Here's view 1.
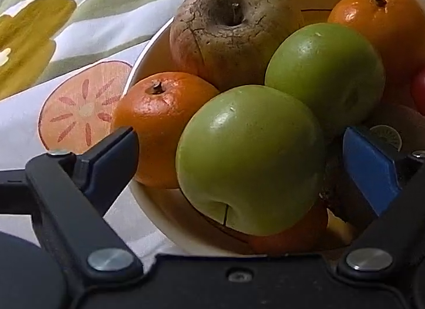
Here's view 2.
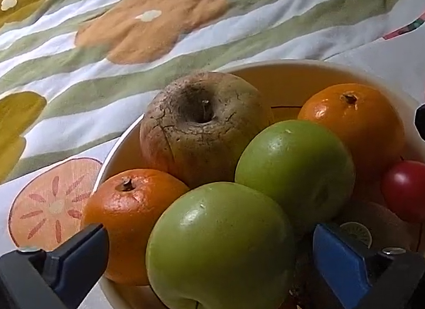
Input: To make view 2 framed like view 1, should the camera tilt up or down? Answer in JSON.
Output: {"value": "down"}
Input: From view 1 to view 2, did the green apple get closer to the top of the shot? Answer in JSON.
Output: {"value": "no"}
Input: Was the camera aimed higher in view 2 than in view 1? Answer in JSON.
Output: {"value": "yes"}
